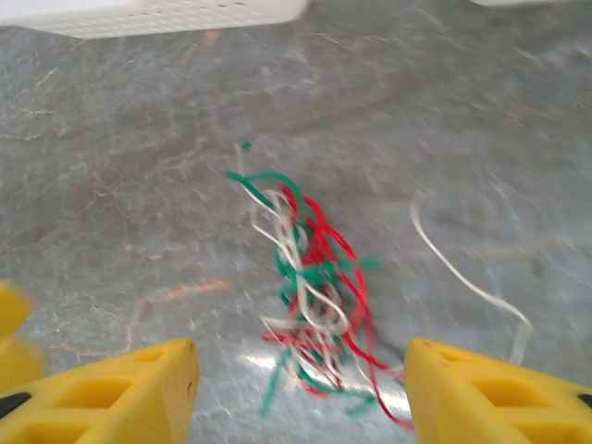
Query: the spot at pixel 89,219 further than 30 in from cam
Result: no
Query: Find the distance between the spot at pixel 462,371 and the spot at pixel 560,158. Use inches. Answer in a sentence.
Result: A straight line from the spot at pixel 462,371 to the spot at pixel 560,158 would be 5.7 in long.
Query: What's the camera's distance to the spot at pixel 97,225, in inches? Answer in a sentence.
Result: The distance from the camera to the spot at pixel 97,225 is 11.2 in.
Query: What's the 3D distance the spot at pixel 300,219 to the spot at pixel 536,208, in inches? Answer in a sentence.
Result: As the crow flies, the spot at pixel 300,219 to the spot at pixel 536,208 is 4.8 in.
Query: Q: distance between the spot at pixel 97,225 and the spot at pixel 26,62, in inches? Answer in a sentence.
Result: distance from the spot at pixel 97,225 to the spot at pixel 26,62 is roughly 6.6 in
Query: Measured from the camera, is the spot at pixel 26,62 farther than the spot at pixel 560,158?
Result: yes
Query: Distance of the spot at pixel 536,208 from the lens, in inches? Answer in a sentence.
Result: In this image, the depth of the spot at pixel 536,208 is roughly 6.8 in.
